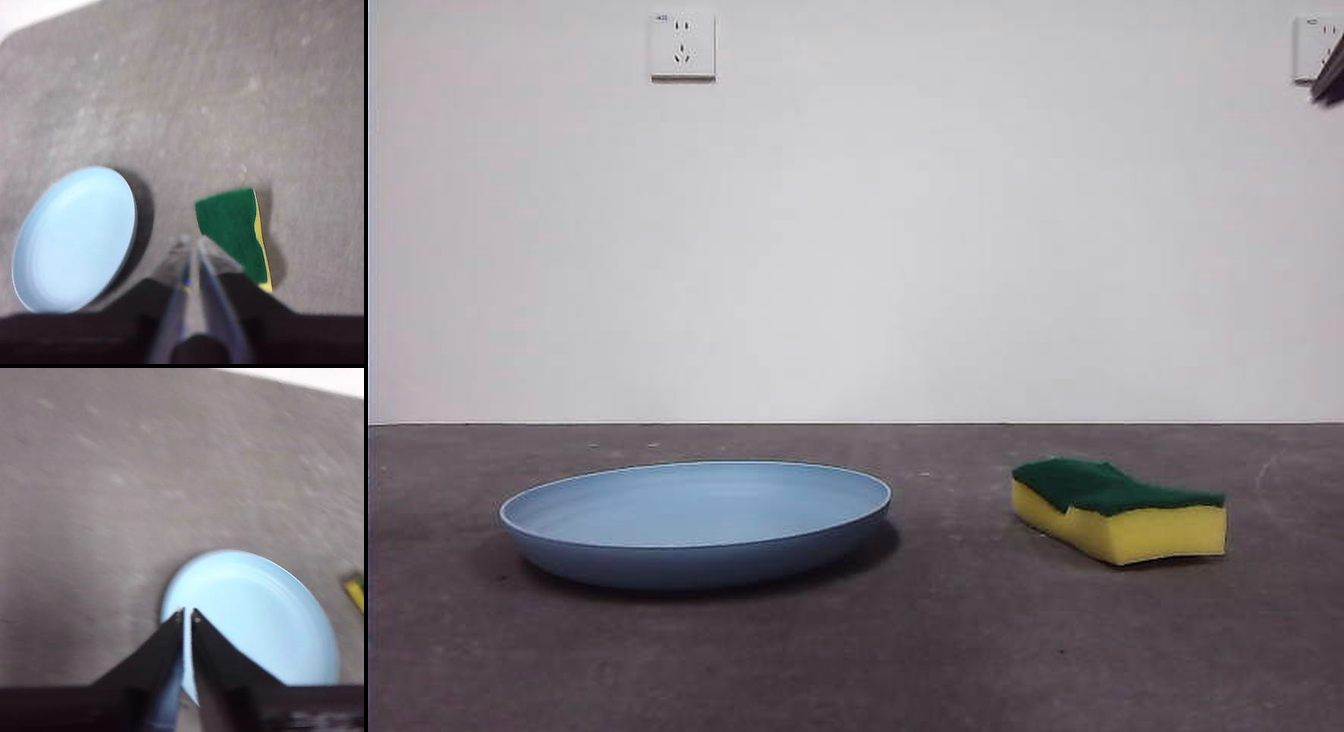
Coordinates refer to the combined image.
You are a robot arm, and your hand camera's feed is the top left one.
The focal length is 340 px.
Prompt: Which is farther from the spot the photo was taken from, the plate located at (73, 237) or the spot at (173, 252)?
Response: The plate located at (73, 237) is further away.

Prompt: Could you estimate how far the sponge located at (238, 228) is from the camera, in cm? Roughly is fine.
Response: That's 34 centimeters.

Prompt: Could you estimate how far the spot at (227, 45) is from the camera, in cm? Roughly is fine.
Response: 51 centimeters from the camera.

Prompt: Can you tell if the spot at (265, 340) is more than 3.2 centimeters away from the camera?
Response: Yep

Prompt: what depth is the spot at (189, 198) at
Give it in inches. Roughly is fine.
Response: The depth is 17 inches.

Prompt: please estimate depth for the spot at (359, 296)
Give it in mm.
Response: The depth is 290 millimeters.

